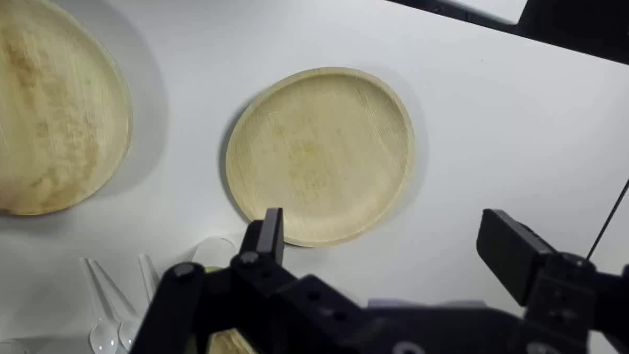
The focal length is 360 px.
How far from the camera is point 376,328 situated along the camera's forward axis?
7.8 cm

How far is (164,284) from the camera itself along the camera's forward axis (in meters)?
0.100

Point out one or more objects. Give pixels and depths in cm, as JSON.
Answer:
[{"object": "plate", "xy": [322, 155], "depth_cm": 48.8}]

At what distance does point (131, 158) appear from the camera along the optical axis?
17.65 inches

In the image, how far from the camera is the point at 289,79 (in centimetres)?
41.9

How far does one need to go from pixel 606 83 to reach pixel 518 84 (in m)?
0.140

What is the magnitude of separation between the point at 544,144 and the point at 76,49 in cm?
63.5

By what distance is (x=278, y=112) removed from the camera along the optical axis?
1.479ft

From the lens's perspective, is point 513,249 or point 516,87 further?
point 516,87

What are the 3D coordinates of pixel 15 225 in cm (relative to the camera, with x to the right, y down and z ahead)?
(-38.1, 6.2, 45.2)

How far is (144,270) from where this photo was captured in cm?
50.6

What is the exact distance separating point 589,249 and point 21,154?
876mm

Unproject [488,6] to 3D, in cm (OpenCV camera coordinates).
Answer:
(21.9, -21.5, 45.7)

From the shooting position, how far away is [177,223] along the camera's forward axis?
49.1 centimetres

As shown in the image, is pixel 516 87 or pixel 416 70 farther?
pixel 516 87

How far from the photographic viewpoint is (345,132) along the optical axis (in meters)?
0.480

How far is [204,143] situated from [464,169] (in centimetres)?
37.5
